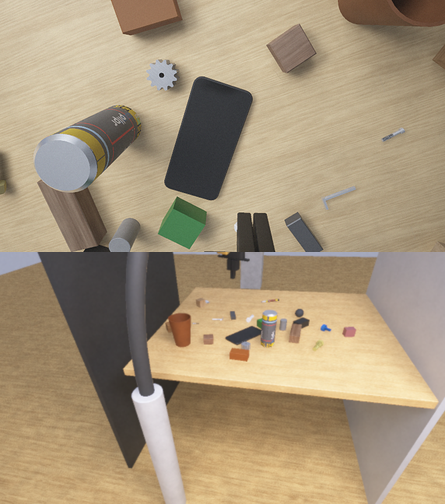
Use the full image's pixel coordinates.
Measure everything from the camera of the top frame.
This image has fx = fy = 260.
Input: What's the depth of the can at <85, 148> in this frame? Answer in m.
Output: Approximately 0.217 meters
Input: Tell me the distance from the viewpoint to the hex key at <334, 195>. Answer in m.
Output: Approximately 0.370 meters
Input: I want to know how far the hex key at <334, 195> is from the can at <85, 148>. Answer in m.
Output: Approximately 0.320 meters
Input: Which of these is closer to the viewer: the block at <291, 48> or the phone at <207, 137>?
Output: The block
